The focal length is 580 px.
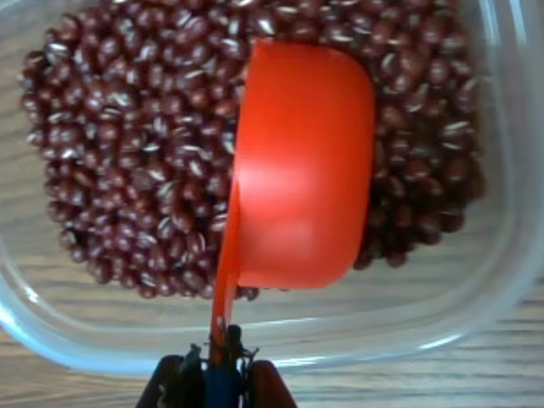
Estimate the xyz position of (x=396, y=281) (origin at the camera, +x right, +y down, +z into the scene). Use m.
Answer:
(0.045, 0.028, 0.214)

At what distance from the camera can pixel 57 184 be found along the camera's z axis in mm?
184

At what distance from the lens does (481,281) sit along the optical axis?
0.203m

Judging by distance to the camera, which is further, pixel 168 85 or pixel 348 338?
pixel 348 338

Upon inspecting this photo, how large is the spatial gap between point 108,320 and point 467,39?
185 mm

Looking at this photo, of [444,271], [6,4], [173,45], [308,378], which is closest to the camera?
[6,4]

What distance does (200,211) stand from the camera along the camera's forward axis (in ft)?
0.561

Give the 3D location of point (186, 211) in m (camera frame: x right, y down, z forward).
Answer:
(-0.026, 0.002, 0.172)

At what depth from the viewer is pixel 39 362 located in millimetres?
269

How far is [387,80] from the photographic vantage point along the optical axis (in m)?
0.153

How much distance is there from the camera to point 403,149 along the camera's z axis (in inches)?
6.16

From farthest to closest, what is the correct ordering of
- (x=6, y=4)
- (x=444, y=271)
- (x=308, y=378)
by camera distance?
(x=308, y=378)
(x=444, y=271)
(x=6, y=4)

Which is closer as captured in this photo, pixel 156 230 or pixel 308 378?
pixel 156 230

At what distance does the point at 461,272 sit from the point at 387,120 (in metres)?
0.078

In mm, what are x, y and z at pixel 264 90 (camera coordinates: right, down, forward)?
(-2, -26, 128)

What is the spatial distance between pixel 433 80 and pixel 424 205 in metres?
0.034

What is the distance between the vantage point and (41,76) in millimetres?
178

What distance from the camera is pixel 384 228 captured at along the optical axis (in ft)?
0.536

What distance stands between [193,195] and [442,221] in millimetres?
71

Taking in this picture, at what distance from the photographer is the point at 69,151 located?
18.0cm

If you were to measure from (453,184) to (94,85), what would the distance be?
10.9 cm

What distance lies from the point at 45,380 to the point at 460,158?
0.221 meters

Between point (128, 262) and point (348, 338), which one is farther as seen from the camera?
point (348, 338)
